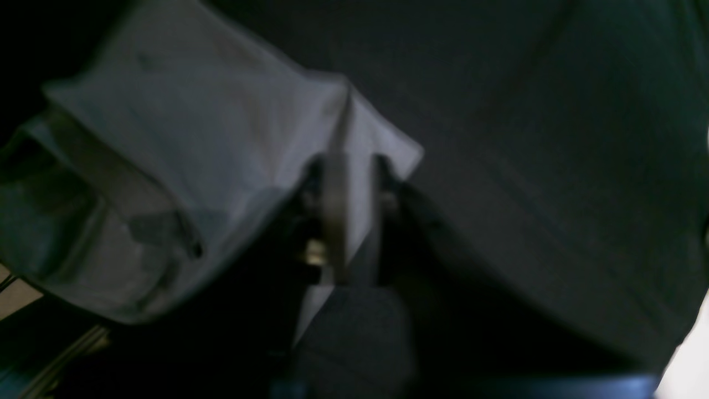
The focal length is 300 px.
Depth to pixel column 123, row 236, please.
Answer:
18.3 centimetres.
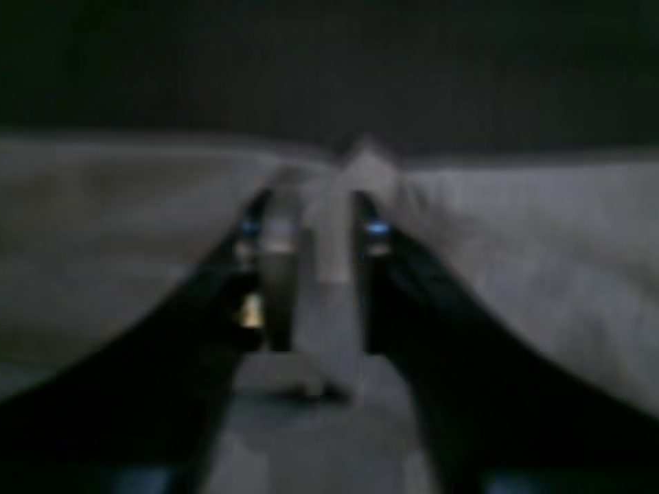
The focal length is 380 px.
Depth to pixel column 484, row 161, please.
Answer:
17.1 centimetres.
